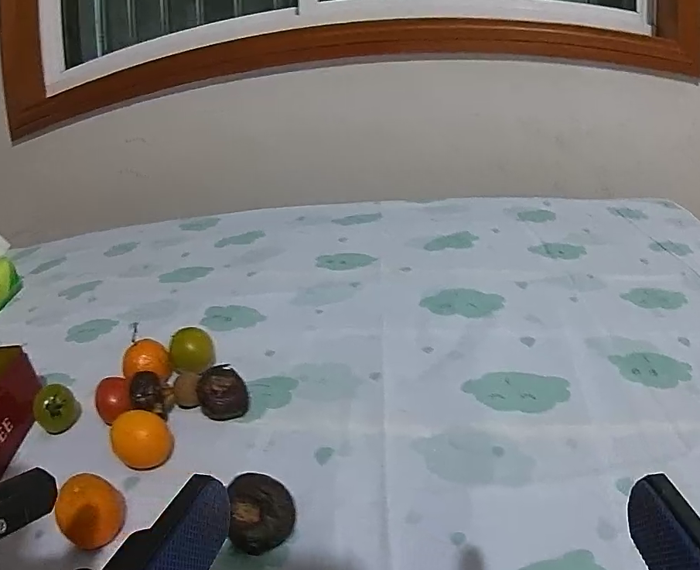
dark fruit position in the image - (261, 512)
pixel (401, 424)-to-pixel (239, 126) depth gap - 23.4 inches.
